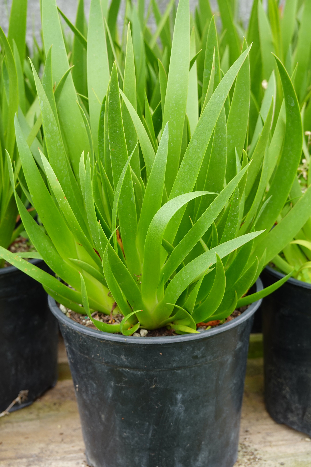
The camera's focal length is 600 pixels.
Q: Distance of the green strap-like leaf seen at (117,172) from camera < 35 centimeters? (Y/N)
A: N
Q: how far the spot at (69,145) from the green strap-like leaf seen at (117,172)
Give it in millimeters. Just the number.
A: 105
